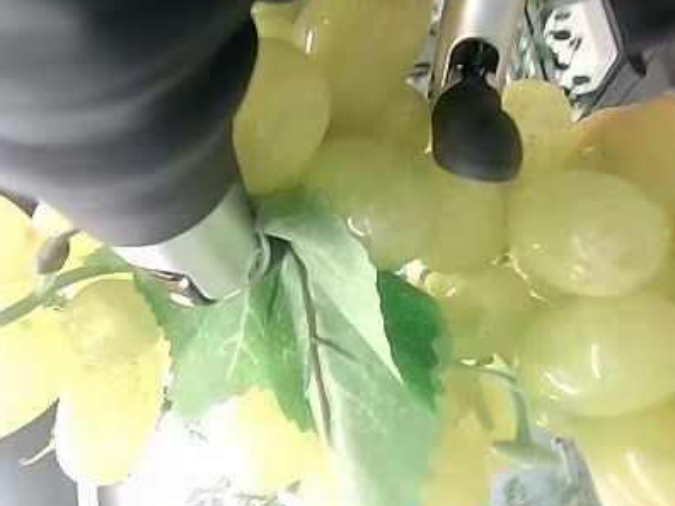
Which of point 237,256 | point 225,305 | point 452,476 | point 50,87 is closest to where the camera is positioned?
point 50,87

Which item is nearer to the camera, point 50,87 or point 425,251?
point 50,87

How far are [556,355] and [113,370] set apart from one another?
104 millimetres

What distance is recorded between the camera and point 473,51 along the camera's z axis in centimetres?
13.1

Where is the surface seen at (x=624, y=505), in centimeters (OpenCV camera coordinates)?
(5.8, 5.1, 11.9)

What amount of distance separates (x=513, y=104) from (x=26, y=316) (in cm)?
13.7

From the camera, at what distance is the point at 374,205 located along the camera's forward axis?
4.16 inches

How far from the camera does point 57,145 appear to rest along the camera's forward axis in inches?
2.33

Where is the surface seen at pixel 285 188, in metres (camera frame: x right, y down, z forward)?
(-0.011, -0.013, 0.106)

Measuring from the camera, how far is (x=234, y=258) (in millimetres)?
95

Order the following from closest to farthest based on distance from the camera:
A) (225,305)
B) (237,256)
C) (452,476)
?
(237,256), (225,305), (452,476)

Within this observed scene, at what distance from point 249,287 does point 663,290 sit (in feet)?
0.31

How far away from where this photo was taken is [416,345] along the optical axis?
11.3cm

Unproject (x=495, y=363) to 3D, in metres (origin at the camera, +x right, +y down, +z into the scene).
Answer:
(0.040, 0.028, 0.146)

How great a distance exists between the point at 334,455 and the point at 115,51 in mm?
90

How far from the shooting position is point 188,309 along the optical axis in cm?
12.0

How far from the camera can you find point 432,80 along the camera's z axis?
0.468 feet

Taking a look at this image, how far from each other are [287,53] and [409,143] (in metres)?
0.04

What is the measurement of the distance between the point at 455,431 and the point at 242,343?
0.218ft

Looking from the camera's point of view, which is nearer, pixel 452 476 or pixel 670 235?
pixel 670 235

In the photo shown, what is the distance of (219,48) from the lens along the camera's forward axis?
2.42 inches

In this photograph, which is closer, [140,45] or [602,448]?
[140,45]

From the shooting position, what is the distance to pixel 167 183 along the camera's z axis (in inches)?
2.67
